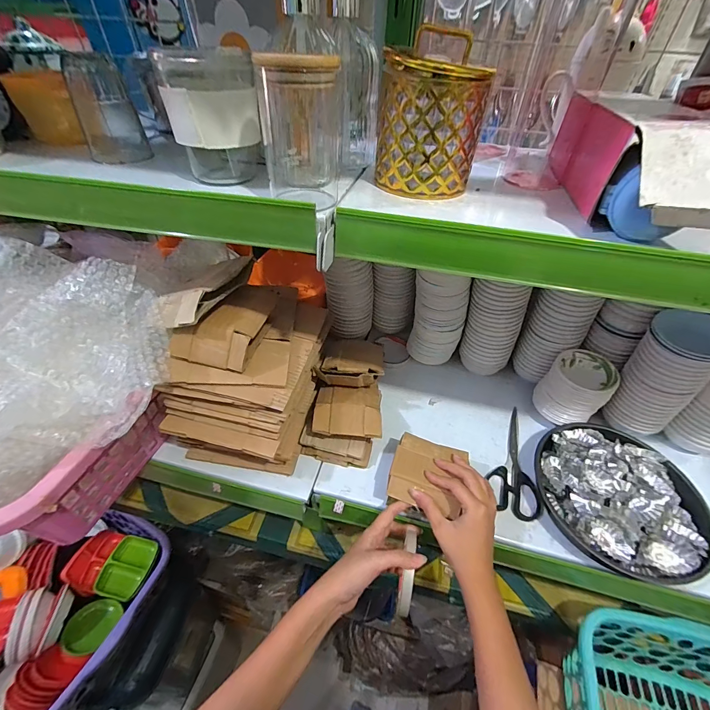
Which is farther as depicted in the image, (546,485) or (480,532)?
(546,485)

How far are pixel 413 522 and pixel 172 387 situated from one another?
360 millimetres

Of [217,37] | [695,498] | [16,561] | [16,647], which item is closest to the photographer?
[217,37]

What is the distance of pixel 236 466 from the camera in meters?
0.51

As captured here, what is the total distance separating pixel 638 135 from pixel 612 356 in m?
0.39

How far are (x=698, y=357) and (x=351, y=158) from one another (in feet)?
1.66

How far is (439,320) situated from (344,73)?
0.37 meters

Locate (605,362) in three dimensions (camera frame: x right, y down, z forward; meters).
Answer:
(0.389, 0.012, 0.545)

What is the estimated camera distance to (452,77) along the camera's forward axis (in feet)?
0.99

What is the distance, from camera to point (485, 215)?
0.33 m

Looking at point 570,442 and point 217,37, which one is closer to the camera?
point 217,37

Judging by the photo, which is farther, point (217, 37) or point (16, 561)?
point (16, 561)

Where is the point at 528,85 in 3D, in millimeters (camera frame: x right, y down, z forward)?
(269, -418, 543)

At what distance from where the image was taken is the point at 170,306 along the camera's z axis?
43.6 cm

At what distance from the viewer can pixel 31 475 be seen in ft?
1.16

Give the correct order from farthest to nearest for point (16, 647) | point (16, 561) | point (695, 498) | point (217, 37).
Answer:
point (16, 561) → point (16, 647) → point (695, 498) → point (217, 37)

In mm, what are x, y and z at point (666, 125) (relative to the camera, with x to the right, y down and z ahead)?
(231, -170, 259)

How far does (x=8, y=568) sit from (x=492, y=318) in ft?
3.21

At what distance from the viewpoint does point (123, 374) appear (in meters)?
0.38

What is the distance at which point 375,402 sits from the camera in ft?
1.75

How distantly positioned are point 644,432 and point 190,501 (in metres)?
0.77

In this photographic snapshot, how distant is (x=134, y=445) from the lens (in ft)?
1.56

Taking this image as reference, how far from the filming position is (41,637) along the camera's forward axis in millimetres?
568
